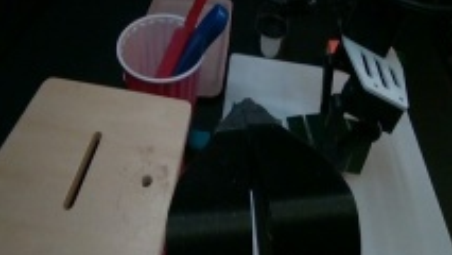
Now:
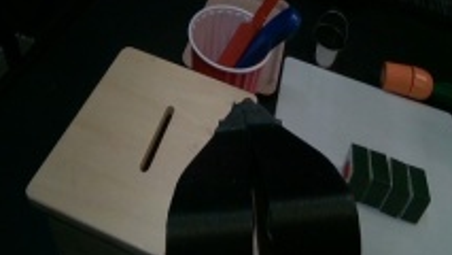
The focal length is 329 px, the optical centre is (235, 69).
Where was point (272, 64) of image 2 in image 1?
[217, 65]
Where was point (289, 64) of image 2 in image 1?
[235, 61]
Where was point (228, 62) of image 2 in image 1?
[165, 72]
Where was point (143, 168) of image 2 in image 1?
[67, 206]
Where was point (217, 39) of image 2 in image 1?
[153, 50]
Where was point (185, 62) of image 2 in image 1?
[126, 80]
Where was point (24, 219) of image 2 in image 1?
out of view
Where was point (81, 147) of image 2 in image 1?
out of view
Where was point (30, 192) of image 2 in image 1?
out of view
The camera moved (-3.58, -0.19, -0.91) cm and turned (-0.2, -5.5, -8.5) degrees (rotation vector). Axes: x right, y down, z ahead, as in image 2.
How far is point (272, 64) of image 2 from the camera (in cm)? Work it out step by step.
In image 1: (217, 65)
Lens distortion: small
With the camera's turn undone = (217, 65) rotated by (0.2, 5.5, 8.5) degrees = (249, 64)
Shift in x = 249 - 272 = -23 px
Pixels from centre = 249 - 235 = 14 px
Depth = (focal length · move right - pixels from centre · move ahead) / shift = (329 · (-3.58) - 14 · (-0.91)) / (-23) = (-1177.82 - (-12.74)) / (-23) = -1165.08 / (-23) = 50.7 cm
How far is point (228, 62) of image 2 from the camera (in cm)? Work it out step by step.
In image 1: (165, 72)
Lens distortion: small
With the camera's turn undone = (165, 72) rotated by (0.2, 5.5, 8.5) degrees = (198, 63)
Shift in x = 198 - 228 = -30 px
Pixels from centre = 198 - 235 = -37 px
Depth = (focal length · move right - pixels from centre · move ahead) / shift = (329 · (-3.58) - (-37) · (-0.91)) / (-30) = (-1177.82 - 33.67) / (-30) = -1211.49 / (-30) = 40.4 cm
